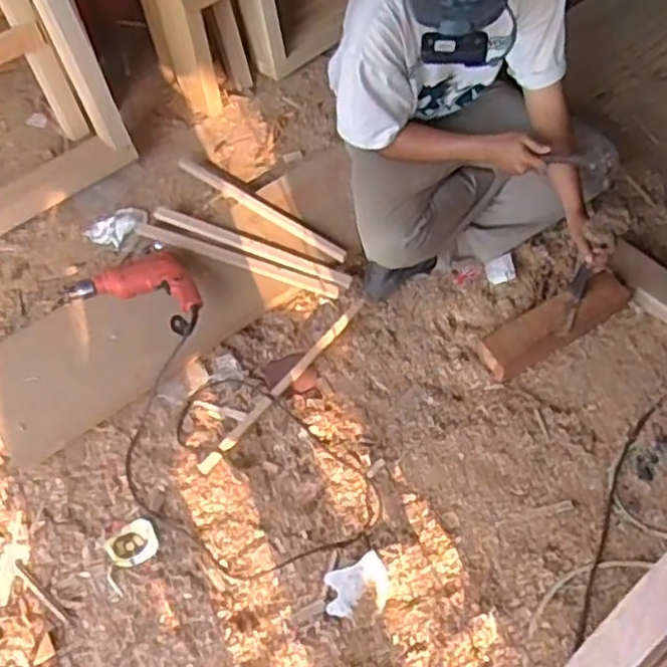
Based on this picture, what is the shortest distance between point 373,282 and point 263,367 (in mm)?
324

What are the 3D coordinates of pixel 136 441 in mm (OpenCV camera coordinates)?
(-409, 224, 1475)

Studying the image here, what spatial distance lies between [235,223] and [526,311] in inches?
27.60

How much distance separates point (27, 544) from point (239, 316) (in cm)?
61.5

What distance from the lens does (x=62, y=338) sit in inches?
59.75

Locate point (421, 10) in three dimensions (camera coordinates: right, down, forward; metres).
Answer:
(0.142, -0.522, 1.150)

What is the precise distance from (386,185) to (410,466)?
0.600 metres

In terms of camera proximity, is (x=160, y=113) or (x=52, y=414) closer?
(x=52, y=414)

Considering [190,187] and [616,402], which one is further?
[190,187]

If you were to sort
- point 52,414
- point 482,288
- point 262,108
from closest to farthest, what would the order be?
1. point 52,414
2. point 482,288
3. point 262,108

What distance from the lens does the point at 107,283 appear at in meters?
1.548

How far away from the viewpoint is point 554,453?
1.442 meters

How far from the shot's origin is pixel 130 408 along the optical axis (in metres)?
1.499

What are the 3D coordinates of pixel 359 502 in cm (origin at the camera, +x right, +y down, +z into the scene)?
(5.0, 33.3, 140.1)

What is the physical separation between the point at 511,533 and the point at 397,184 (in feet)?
2.488

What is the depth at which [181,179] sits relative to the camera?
70.13 inches

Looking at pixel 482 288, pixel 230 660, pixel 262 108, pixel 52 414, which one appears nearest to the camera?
pixel 230 660

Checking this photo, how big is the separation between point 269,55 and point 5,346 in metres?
1.026

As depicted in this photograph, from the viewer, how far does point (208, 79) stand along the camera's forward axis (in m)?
1.798

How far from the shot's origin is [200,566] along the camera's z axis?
1.356m

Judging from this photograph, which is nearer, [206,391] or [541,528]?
[541,528]

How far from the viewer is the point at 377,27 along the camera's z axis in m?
1.324

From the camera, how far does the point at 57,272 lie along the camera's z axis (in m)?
1.674
